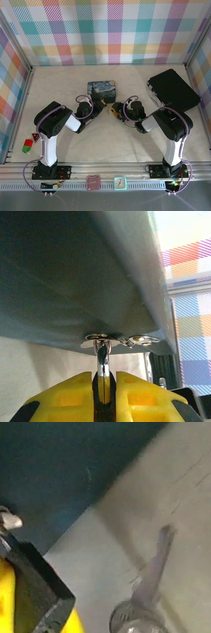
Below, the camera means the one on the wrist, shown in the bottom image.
Measured from the camera, the farther of the spot at (25, 464) and the spot at (109, 511) is the spot at (109, 511).
From the viewpoint of this photo, the dark padlock at (43, 599) is 12.9 centimeters away.
From where the picture was taken, the spot at (199, 518) is about 12.5 centimeters away.
The image puts the spot at (132, 465) at a depth of 15.0 centimeters.
Depth comparison of the spot at (71, 602) and the spot at (121, 546): the farther is the spot at (121, 546).
The image puts the spot at (165, 583) at a depth of 14.3 centimeters.
Between the dark padlock at (43, 599) and the spot at (199, 518), the distance is 5.1 centimeters.
